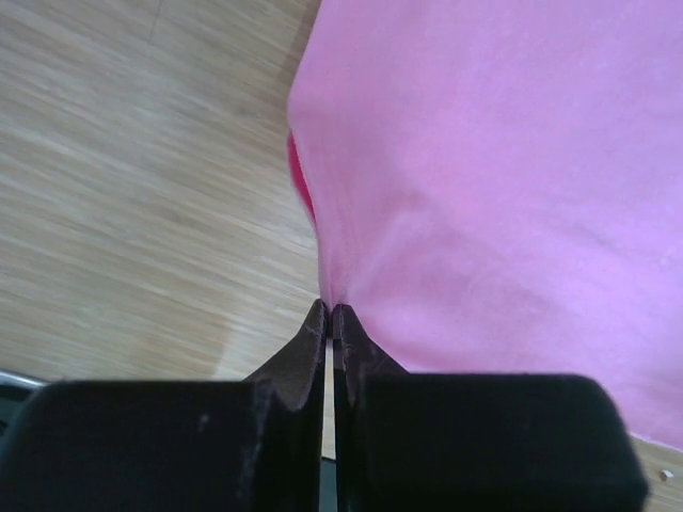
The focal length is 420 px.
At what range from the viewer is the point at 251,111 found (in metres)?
0.20

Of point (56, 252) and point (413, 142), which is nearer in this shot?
point (413, 142)

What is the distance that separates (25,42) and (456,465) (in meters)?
0.24

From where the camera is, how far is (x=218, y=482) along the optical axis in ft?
0.10

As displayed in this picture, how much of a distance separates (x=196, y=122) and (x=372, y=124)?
87 millimetres

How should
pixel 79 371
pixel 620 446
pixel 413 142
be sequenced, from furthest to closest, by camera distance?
1. pixel 79 371
2. pixel 413 142
3. pixel 620 446

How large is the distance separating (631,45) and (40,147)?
0.29 meters

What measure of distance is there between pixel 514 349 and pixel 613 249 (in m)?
0.09

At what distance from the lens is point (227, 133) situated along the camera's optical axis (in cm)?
20.9

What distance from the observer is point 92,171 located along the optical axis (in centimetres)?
21.4

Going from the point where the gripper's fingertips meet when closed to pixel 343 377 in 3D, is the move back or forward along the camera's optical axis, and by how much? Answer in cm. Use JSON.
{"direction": "back", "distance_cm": 6.6}

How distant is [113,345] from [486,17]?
0.920ft

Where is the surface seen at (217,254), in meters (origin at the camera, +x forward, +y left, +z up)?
(0.241, 0.072, 0.002)

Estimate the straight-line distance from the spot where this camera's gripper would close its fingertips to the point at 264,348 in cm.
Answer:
14.2

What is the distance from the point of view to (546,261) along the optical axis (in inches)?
9.63

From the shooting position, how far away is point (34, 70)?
190 millimetres

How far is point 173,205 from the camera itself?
8.88 inches

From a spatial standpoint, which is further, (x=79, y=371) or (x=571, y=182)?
(x=79, y=371)

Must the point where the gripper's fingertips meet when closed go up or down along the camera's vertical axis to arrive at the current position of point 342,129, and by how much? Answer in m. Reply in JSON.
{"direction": "up", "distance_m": 0.082}

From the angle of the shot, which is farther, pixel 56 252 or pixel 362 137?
pixel 56 252

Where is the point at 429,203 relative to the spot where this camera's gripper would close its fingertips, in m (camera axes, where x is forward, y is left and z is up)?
(0.074, -0.050, 0.048)

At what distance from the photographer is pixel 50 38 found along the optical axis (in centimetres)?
18.4

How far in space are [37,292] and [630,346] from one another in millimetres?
378

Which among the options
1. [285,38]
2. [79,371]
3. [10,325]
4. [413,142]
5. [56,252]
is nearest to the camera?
[285,38]

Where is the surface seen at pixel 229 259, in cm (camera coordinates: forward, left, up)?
(24.4, 6.5, -0.1)

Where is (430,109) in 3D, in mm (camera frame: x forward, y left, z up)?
(203, -43, 73)

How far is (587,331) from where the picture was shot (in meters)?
0.27
